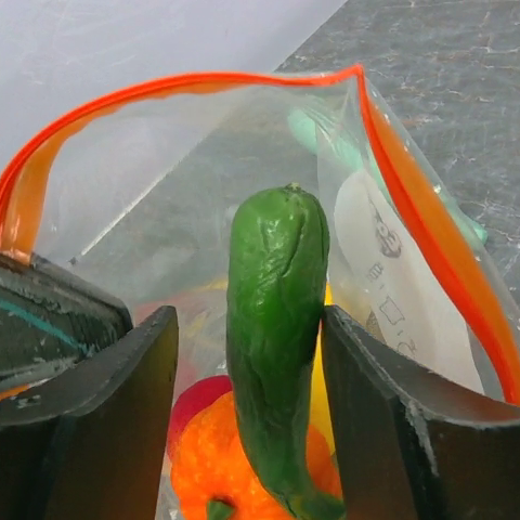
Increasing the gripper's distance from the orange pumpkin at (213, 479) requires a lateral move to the right.
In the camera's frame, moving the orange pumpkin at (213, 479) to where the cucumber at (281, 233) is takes 0.025 metres to the right, 0.106 metres up and 0.095 metres back.
